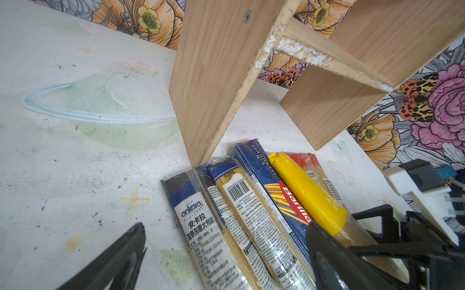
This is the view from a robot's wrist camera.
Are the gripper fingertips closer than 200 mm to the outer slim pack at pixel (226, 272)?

Yes

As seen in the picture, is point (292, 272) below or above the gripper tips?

Below

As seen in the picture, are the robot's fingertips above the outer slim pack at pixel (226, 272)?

Yes

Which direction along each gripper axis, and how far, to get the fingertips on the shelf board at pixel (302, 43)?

Right 72 mm, up 94 mm, forward 109 mm

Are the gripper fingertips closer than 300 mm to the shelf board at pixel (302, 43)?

Yes

